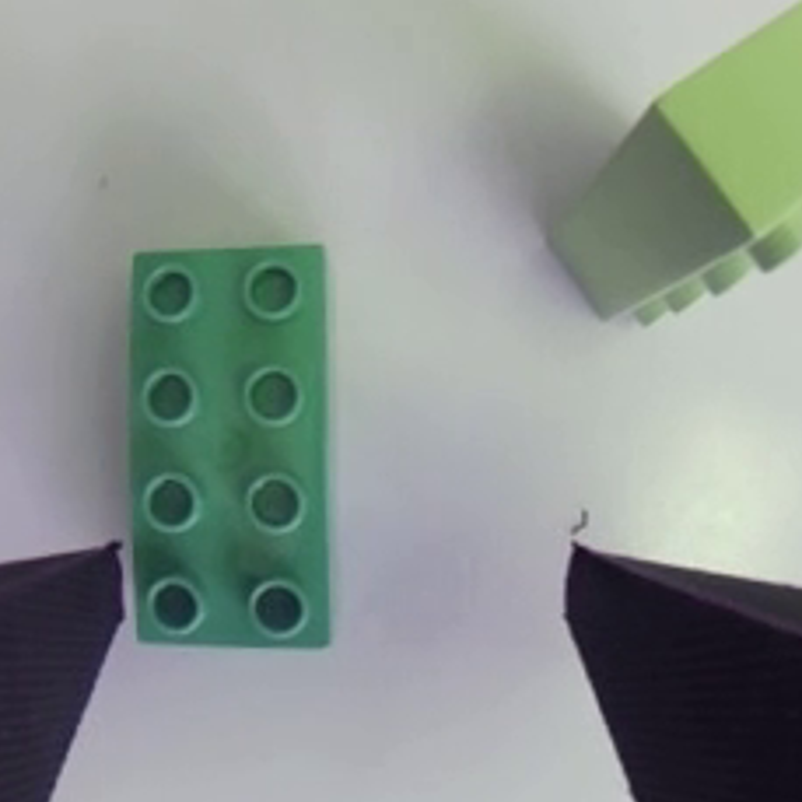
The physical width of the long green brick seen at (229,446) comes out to 0.03 metres.
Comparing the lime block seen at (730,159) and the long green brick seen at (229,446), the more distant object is the long green brick.
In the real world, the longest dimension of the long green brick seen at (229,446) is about 0.06 metres.
